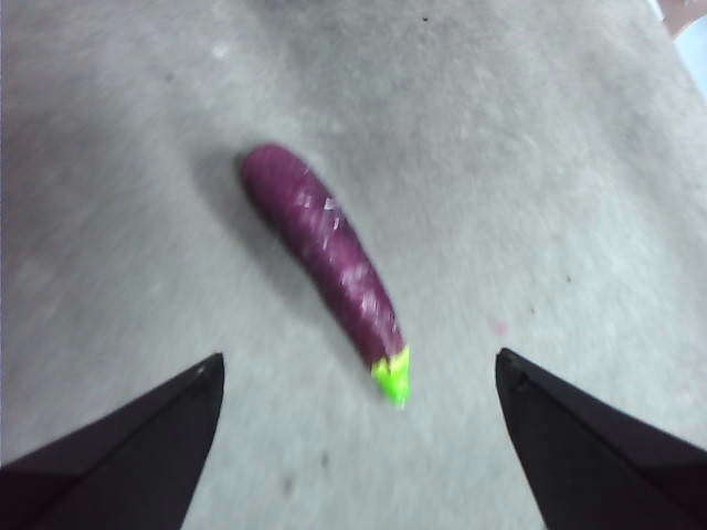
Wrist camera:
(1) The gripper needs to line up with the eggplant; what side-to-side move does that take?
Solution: Left 0.022 m.
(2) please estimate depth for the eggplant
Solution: 0.283 m.
